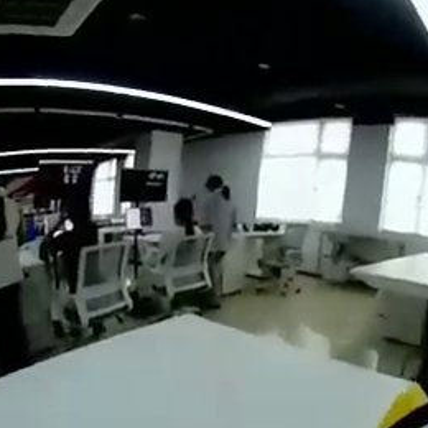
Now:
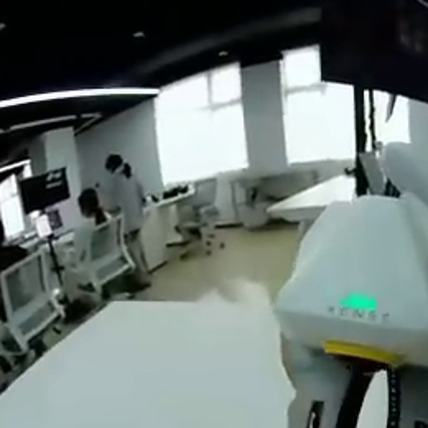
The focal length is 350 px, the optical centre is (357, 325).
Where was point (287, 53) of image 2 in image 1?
[399, 120]
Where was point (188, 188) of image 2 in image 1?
[279, 227]
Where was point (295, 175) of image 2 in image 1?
[383, 242]
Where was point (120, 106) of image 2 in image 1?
[233, 129]
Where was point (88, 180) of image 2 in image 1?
[186, 190]
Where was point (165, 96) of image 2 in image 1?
[277, 132]
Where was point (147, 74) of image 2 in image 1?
[264, 107]
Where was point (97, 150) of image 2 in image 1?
[201, 165]
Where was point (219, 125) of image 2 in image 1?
[322, 175]
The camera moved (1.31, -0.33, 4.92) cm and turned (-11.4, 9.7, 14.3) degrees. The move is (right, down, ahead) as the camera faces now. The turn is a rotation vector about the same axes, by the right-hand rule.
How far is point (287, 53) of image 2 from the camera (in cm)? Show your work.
In image 1: (399, 120)
Lens distortion: too large to triangulate
Estimated depth ≈ 368.9 cm
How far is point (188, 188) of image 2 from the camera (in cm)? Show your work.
In image 1: (279, 227)
Lens distortion: too large to triangulate
Estimated depth ≈ 419.9 cm
